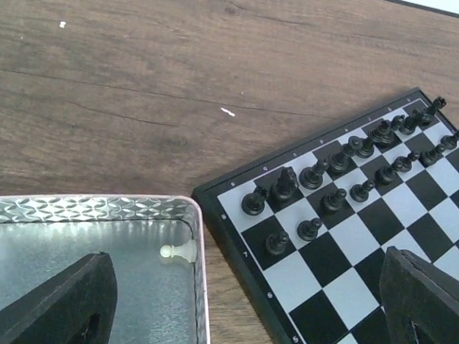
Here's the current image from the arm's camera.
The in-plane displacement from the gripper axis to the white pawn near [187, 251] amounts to 4.2 cm left and 10.8 cm down.
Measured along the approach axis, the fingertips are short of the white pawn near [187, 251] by 13.0 cm.
